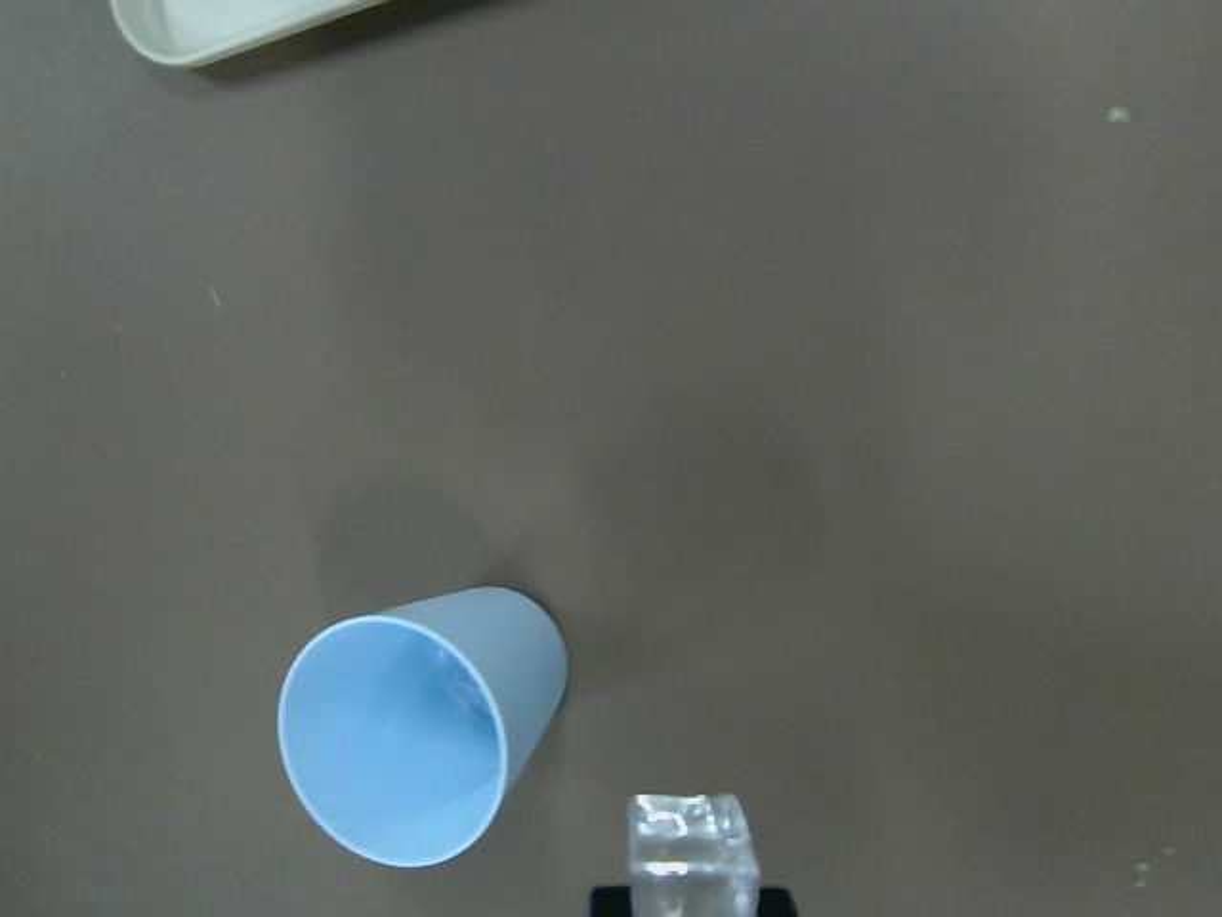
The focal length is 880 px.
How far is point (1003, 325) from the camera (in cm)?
28.0
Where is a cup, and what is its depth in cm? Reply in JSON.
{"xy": [417, 705], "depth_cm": 32.7}
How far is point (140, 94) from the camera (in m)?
0.370
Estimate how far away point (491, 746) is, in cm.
32.3
